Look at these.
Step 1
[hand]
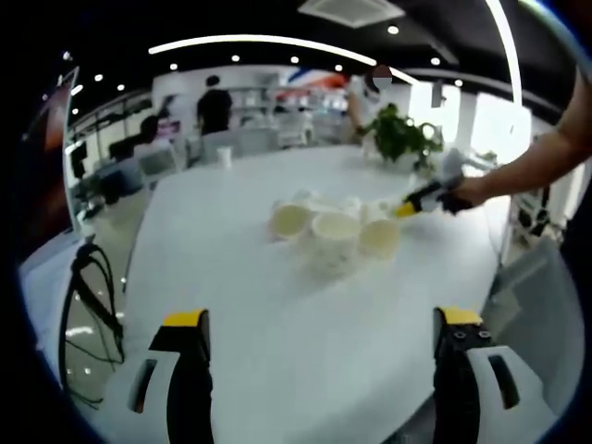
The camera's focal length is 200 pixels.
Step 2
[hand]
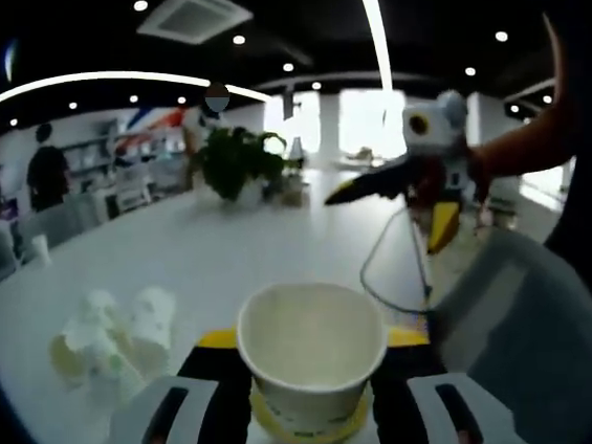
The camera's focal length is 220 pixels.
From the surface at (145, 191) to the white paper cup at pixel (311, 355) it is 300.0cm.
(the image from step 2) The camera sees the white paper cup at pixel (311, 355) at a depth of 12.1cm.
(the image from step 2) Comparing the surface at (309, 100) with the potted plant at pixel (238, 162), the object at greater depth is the surface at (309, 100).
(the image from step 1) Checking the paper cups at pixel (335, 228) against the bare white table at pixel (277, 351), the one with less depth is the bare white table.
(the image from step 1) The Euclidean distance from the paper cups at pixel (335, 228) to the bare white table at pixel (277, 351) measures 19.5cm.
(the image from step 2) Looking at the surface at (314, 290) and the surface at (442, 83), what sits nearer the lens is the surface at (314, 290).
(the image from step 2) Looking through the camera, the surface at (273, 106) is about 561.9cm away.
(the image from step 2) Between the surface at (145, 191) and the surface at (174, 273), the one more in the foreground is the surface at (174, 273).
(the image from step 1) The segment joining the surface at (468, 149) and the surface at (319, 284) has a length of 547.6cm.
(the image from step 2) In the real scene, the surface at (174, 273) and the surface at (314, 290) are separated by 36.5cm, point to point.
